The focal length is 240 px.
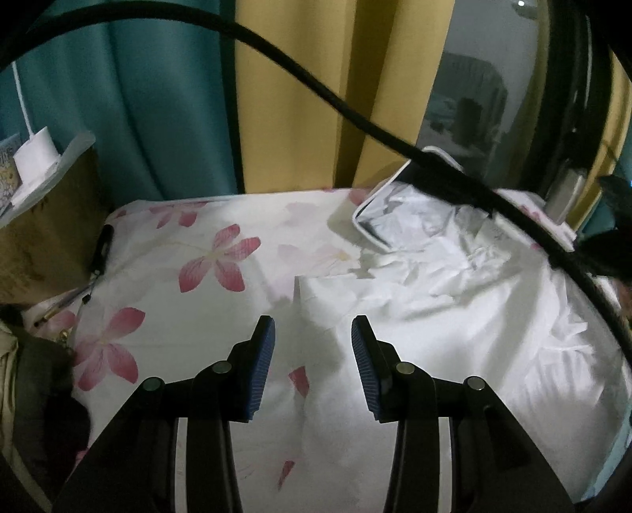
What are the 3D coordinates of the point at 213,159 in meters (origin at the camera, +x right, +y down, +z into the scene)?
(-0.132, -0.133, 0.288)

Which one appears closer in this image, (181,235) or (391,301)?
(391,301)

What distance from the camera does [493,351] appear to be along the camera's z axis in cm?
18.0

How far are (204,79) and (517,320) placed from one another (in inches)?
17.95

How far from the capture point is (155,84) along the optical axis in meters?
0.179

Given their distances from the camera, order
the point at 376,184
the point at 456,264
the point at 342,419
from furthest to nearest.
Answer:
the point at 376,184 → the point at 456,264 → the point at 342,419

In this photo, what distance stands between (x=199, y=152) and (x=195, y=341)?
0.231 meters

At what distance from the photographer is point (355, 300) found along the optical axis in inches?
8.18

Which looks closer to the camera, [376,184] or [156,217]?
[156,217]

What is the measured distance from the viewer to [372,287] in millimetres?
215

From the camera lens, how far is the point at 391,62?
202 millimetres

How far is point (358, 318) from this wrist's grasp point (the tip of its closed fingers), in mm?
27

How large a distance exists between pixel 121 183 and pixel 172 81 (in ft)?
0.591

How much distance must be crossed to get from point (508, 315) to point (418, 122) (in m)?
0.281

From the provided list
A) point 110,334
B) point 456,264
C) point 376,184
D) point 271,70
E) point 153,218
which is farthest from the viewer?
point 376,184

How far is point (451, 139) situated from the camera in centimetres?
62.7

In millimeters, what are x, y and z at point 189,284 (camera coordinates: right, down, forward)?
(-127, 26, 228)

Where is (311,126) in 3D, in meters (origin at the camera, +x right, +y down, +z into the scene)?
(-0.001, -0.162, 0.266)

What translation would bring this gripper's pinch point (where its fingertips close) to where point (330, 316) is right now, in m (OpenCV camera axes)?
(0.015, 0.013, 0.069)

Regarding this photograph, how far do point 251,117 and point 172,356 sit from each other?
0.878 feet

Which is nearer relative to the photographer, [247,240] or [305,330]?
[305,330]

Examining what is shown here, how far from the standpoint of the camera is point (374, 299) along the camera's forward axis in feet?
0.687

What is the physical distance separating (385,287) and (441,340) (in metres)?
0.074

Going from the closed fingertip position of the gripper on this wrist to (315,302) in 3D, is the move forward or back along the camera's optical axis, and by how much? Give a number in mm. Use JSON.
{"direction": "forward", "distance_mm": 78}

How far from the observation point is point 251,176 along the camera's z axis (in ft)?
1.044

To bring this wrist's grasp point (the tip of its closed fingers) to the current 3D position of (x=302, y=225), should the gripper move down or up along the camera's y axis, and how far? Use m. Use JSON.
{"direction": "up", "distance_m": 0.077}

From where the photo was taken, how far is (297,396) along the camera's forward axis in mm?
162
